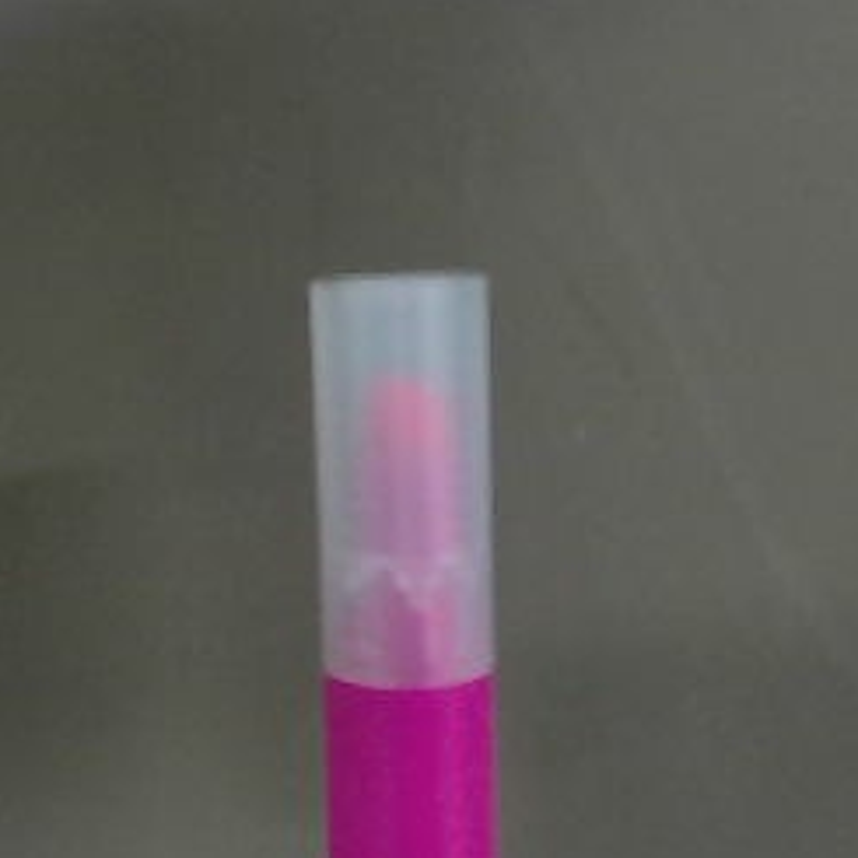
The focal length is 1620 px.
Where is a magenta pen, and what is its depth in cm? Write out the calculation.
Location: (404, 523)
Endpoints: (332, 817), (493, 813)
Size in pixels = √((493 - 332)² + (817 - 813)²) = 161 px
Physical size ≈ 1.4 cm
Distance = focal length · physical size / size in pixels = 1620 · 1.4 / 161 = 14.1 cm
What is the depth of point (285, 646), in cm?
18.5
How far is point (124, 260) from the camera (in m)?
0.177
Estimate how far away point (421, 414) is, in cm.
13.9
